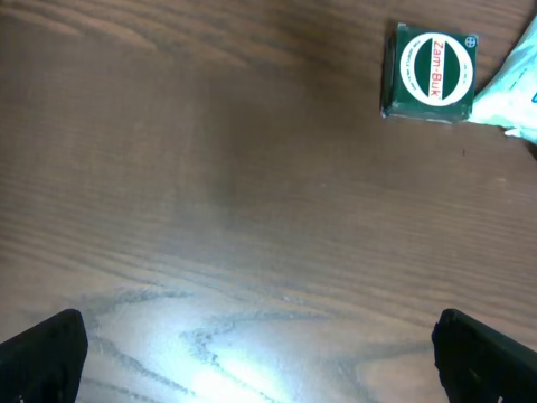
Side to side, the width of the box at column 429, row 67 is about 64 mm.
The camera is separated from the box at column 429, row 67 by 262 mm.
